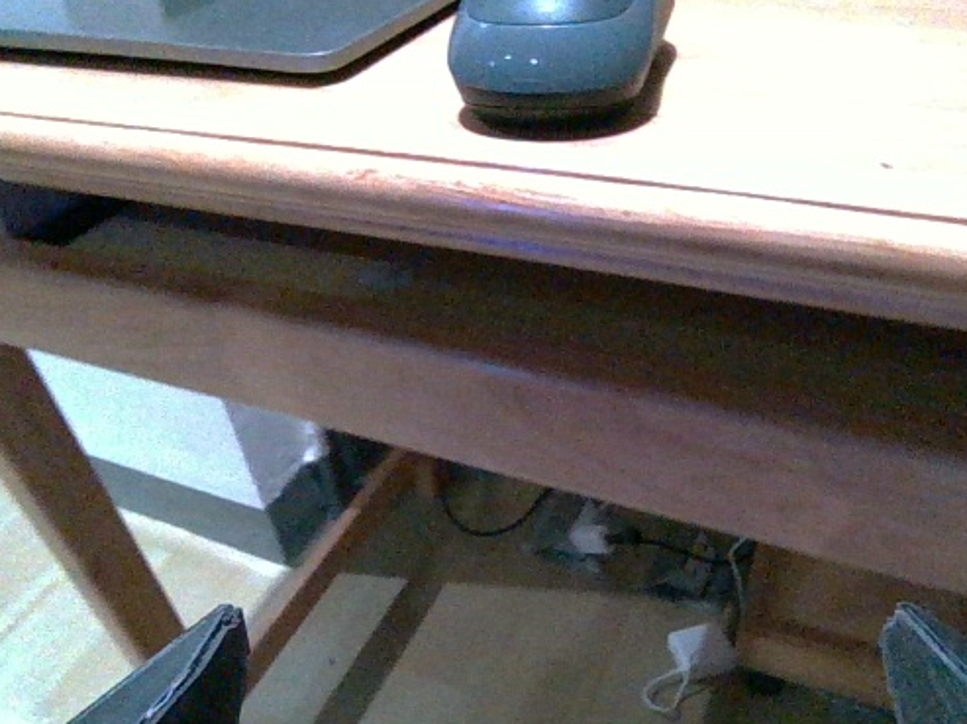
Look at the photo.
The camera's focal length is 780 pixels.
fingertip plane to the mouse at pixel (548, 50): 16.2 centimeters.
